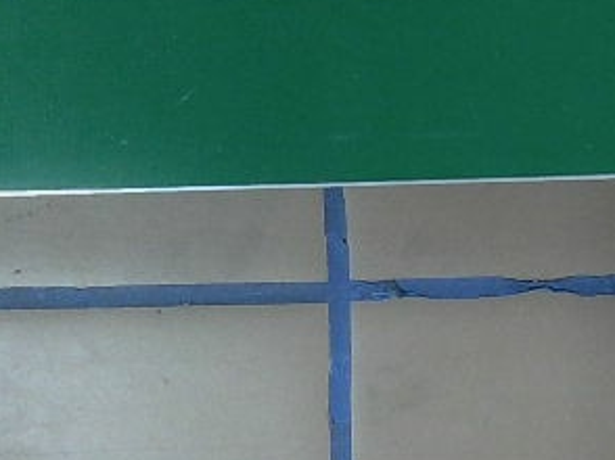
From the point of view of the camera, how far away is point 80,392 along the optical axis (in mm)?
461

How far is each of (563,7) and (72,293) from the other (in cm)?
25.2

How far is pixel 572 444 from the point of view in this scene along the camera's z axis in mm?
442

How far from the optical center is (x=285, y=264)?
45.1 cm

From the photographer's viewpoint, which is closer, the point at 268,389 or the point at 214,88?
the point at 214,88

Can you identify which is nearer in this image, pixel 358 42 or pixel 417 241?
pixel 358 42

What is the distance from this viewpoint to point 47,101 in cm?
38.1

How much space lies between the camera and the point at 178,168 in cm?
37.8

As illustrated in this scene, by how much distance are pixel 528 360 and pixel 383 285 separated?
0.08 metres

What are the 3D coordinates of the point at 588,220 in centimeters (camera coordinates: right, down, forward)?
(12.9, -0.5, 43.8)

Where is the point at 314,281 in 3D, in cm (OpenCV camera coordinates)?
(0.3, 2.4, 45.0)

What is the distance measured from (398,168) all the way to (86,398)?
0.19 meters

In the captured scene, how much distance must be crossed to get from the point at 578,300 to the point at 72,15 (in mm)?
247

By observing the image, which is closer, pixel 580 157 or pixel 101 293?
pixel 580 157

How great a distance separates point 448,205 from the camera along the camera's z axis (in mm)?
443

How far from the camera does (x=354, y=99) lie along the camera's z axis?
372mm

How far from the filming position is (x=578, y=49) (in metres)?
0.36

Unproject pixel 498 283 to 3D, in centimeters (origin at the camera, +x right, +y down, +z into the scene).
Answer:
(8.8, 2.4, 44.2)

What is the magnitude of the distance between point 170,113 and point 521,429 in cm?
21.4

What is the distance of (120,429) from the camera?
0.46m

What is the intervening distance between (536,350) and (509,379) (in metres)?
0.02
